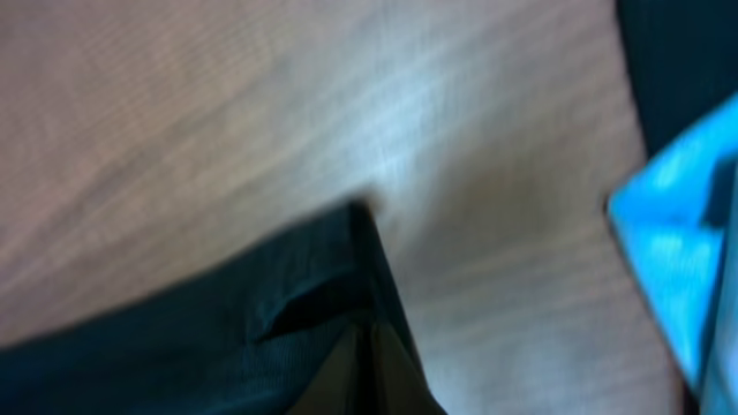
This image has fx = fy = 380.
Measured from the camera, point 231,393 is 190 mm away.
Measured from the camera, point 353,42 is 158 mm away.
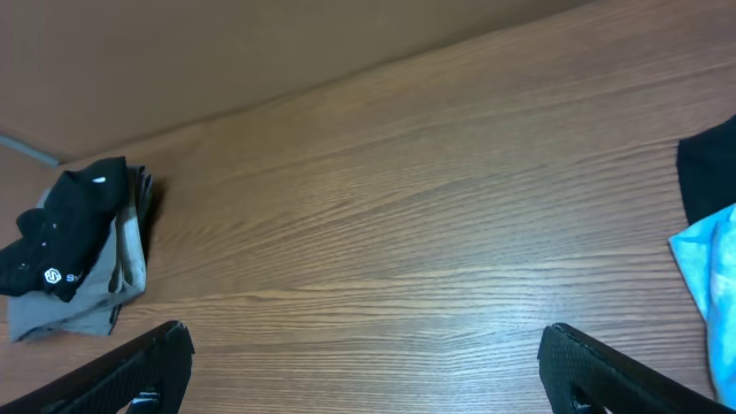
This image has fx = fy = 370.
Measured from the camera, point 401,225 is 491 mm away.
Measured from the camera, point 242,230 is 594 mm away.
